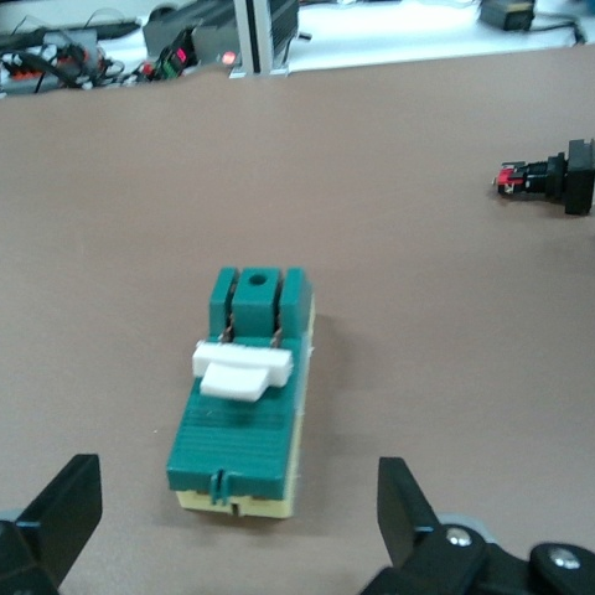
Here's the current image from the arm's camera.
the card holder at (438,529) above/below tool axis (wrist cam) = card holder not found
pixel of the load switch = (241,404)
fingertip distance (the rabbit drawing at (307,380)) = not visible
